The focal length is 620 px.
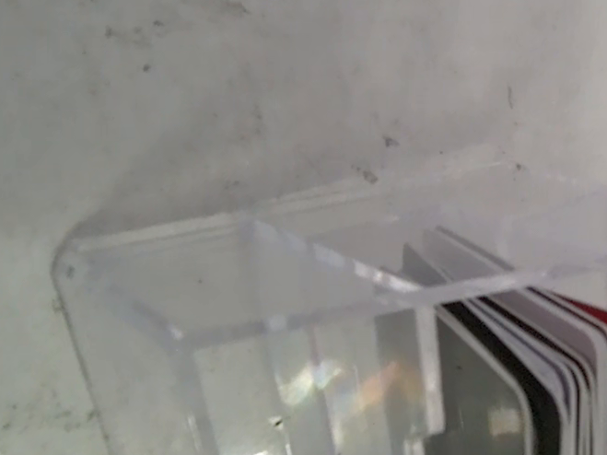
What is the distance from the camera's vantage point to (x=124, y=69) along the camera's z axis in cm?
12.8

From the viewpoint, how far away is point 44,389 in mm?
137

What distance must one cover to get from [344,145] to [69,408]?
71mm

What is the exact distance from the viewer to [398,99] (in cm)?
14.2

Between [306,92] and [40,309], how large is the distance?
0.199 feet

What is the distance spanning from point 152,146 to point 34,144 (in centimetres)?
1.7

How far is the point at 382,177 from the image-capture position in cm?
14.5

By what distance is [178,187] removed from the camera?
0.135 metres

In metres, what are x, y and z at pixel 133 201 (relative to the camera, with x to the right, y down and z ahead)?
(-0.029, -0.004, 0.133)

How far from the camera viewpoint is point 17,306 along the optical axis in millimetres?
133

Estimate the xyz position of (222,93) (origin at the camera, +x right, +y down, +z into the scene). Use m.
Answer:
(-0.013, -0.024, 0.133)

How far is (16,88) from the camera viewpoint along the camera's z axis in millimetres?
125

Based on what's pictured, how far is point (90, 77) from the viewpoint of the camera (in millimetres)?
127

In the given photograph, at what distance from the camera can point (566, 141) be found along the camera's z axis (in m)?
0.156

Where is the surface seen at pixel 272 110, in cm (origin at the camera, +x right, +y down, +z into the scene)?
(-0.4, -2.2, 13.6)
